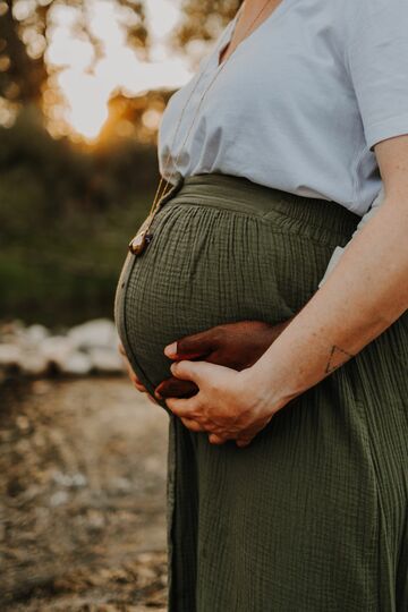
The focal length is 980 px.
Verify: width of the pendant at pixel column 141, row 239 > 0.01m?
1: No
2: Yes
2
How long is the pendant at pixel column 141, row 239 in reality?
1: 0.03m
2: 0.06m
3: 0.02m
2
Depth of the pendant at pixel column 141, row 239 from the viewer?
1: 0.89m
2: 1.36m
2
